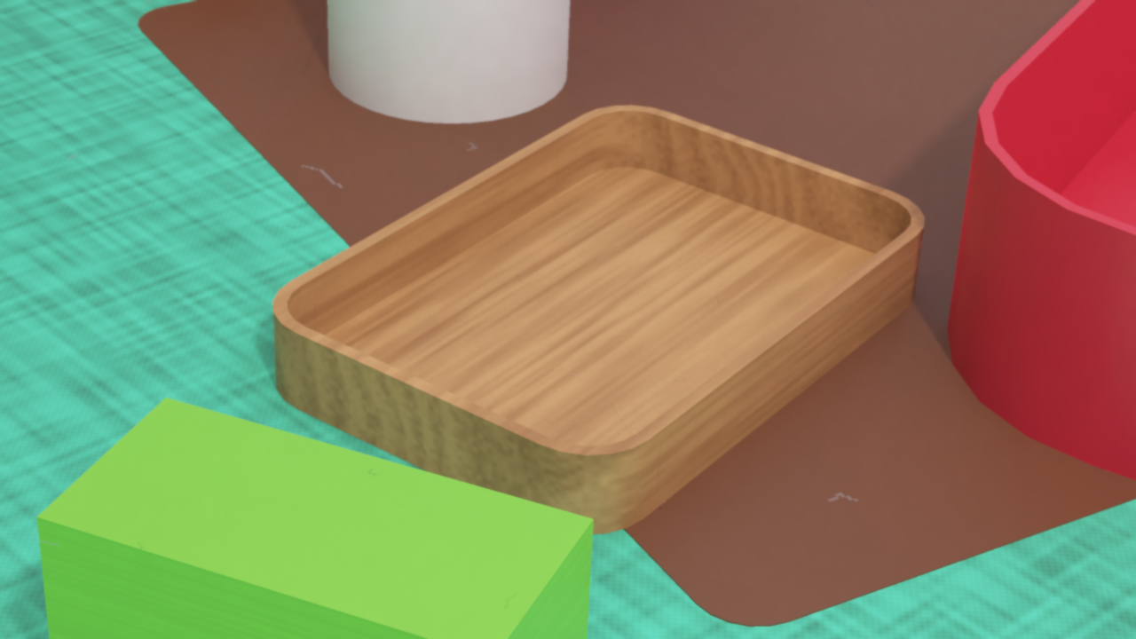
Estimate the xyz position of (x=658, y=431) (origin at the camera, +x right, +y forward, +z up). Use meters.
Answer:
(0.016, 0.413, -0.020)

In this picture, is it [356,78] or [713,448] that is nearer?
[713,448]

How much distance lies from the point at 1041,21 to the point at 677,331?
0.200 m

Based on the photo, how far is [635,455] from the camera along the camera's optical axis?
410 millimetres

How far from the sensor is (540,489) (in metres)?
0.413

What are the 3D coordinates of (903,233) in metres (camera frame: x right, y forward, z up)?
(0.070, 0.479, 0.018)

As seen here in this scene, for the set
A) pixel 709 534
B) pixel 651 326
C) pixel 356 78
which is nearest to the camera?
pixel 709 534

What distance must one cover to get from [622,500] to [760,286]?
0.089m

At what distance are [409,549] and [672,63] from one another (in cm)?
27.3

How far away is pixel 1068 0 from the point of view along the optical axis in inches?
24.89

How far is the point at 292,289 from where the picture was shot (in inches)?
17.72

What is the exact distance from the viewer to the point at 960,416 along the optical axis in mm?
453

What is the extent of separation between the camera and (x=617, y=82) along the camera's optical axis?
1.891 feet

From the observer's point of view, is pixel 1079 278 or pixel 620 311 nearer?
pixel 1079 278

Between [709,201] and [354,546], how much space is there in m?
0.200

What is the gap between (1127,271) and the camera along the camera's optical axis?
417mm

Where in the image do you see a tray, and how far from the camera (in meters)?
(597, 311), 0.476 meters

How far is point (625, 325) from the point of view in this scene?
0.471m
